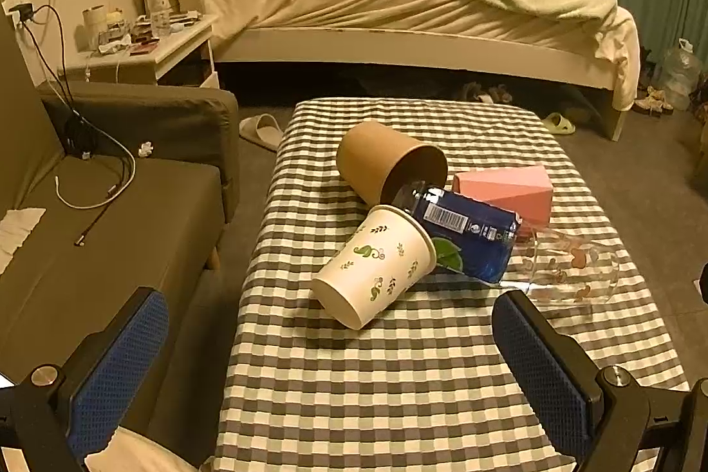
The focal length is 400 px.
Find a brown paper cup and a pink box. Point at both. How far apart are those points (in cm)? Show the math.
Brown paper cup: pixel (377, 158), depth ≈ 36.0 cm
Pink box: pixel (521, 190), depth ≈ 34.5 cm
Difference in the image plane ≈ 14.1 cm
Depth difference = 36.0 − 34.5 = 1.5 cm
Total distance = √(difference in the image plane² + depth difference²) = √(14.1² + 1.5²) = 14.2 cm
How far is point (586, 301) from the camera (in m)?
0.27
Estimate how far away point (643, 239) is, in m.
1.01
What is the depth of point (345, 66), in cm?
185.3
